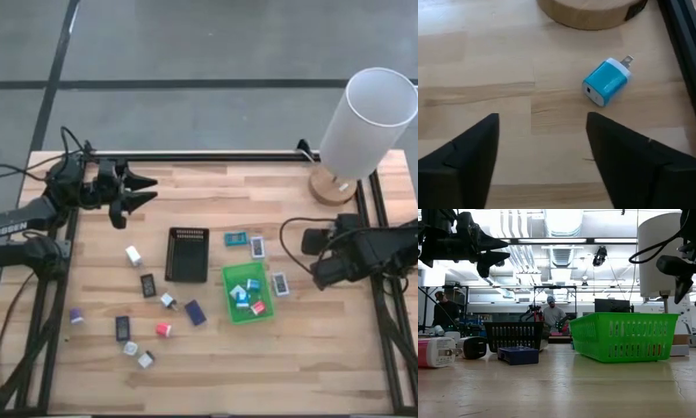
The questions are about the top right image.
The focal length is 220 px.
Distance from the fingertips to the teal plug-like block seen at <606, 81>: 10.5 cm.
